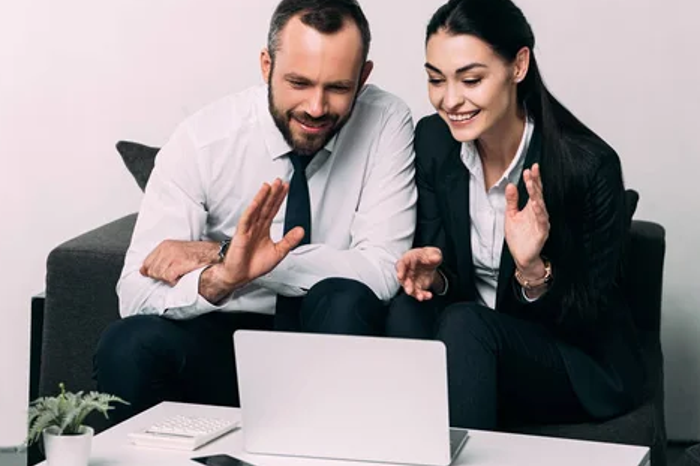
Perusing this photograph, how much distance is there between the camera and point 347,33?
2.69 m

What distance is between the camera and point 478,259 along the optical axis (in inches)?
108

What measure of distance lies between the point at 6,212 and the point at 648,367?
174 centimetres

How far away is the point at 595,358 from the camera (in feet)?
8.67

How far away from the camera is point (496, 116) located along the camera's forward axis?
105 inches

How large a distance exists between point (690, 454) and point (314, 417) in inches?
27.4

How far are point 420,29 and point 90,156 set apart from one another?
0.94 m

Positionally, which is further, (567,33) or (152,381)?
(567,33)

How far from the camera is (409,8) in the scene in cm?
354

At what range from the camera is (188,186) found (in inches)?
111

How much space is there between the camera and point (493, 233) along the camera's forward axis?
8.95ft

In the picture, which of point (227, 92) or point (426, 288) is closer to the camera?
point (426, 288)

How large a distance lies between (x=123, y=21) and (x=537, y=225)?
1528mm

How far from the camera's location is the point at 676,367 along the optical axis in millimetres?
3669

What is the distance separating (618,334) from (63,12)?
1722 millimetres

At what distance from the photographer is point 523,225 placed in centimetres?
249

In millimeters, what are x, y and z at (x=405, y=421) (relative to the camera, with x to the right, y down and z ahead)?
(81, 275, 1963)

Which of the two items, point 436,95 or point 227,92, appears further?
point 227,92

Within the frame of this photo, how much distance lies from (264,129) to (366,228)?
0.31 meters

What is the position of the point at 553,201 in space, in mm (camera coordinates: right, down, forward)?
(400, -62, 2638)

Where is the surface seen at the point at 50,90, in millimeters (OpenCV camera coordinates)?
(-790, -375, 3546)
